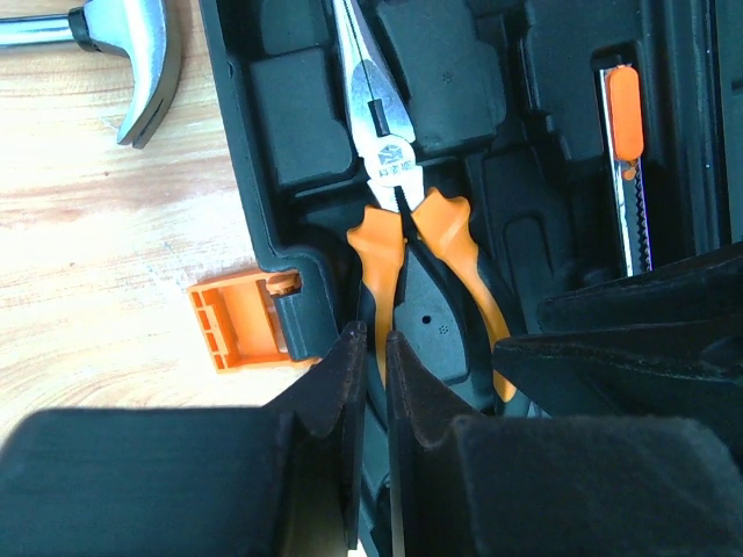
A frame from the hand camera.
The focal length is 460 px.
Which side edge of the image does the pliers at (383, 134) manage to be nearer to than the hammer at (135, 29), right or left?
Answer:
right
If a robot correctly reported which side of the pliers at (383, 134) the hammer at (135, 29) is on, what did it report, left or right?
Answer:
left
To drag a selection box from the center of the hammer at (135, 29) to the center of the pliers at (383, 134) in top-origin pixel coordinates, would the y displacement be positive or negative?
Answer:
positive
